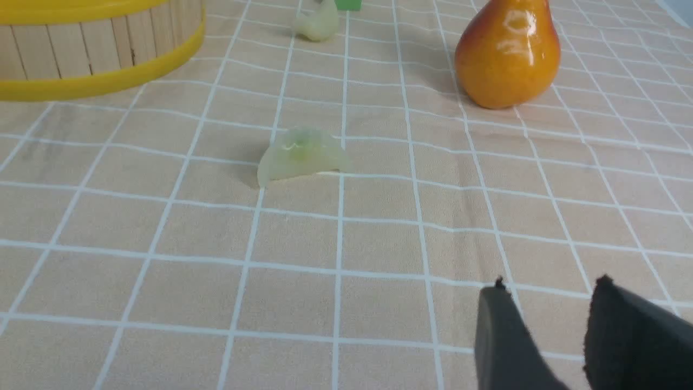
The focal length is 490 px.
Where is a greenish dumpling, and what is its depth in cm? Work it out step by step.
Location: (301, 154)
Endpoints: (294, 129), (304, 175)
Size in the image = sqrt((304 - 294)^2 + (175 - 129)^2) = 47 px
Physical size: about 3.0 cm
Depth = focal length * physical size / size in the image = 490 * 3.0 / 47 = 31.3 cm
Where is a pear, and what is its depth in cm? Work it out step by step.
Location: (506, 51)
Endpoints: (454, 54), (560, 54)
Size in the image = 560 - 454 = 106 px
Physical size: about 8.2 cm
Depth = focal length * physical size / size in the image = 490 * 8.2 / 106 = 37.9 cm
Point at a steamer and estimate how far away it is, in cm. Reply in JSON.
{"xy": [82, 49], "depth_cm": 32.0}
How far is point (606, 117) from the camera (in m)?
0.432
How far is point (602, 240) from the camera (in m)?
0.316
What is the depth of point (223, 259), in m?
0.260
